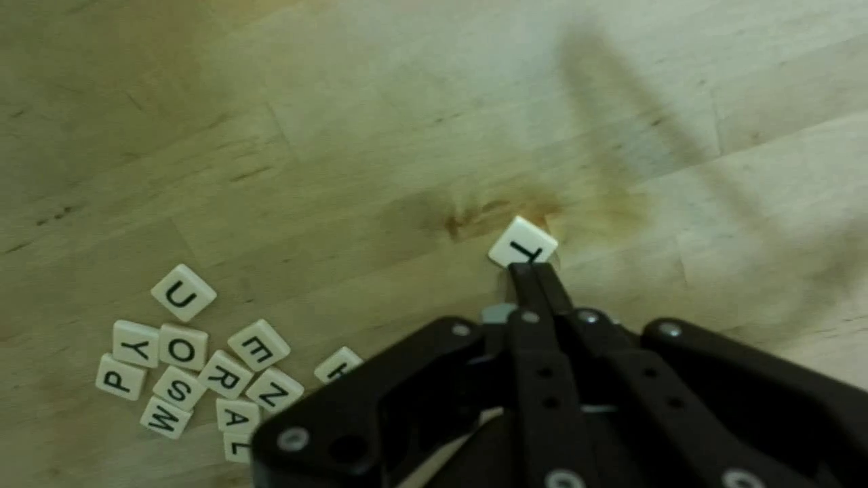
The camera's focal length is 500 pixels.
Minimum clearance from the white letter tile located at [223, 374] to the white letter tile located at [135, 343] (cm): 1.7
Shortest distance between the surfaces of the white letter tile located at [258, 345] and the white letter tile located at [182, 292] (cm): 1.6
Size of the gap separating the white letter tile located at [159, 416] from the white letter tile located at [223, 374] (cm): 1.9
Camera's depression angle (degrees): 65
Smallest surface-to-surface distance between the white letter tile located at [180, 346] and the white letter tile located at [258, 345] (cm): 1.0
